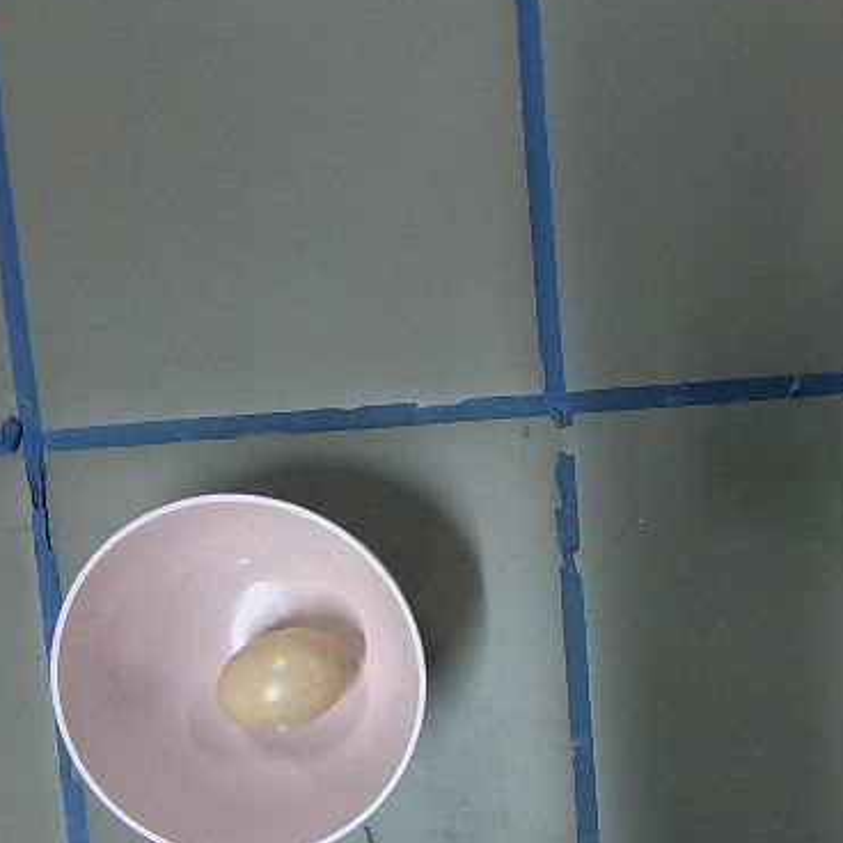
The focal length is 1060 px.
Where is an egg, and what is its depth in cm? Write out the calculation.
Position in the image: (287, 676)
Opposite edges: (240, 722), (328, 634)
Size in pixels = √((328 - 240)² + (722 - 634)²) = 124 px
Actual size ≈ 5.2 cm
Depth = focal length × actual size / size in pixels = 1060 × 5.2 / 124 = 44.5 cm
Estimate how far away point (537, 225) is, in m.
0.46
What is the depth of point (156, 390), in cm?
47.8
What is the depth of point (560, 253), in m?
0.47
